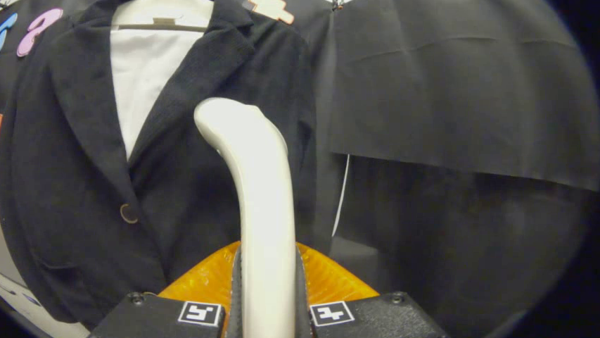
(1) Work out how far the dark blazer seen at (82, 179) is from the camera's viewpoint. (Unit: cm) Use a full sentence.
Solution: Looking through the camera, the dark blazer seen at (82, 179) is about 13.7 cm away.
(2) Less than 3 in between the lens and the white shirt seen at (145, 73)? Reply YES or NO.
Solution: NO
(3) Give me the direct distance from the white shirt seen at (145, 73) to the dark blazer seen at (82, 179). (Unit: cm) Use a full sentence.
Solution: From the white shirt seen at (145, 73) to the dark blazer seen at (82, 179) it is 13.8 cm.
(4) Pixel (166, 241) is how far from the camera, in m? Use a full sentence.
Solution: From the viewpoint of this photo, pixel (166, 241) is 0.185 m away.
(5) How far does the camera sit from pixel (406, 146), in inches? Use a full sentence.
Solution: In this image, the depth of pixel (406, 146) is roughly 22.4 in.
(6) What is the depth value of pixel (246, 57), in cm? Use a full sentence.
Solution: Measured from the camera, pixel (246, 57) is 21.0 cm away.
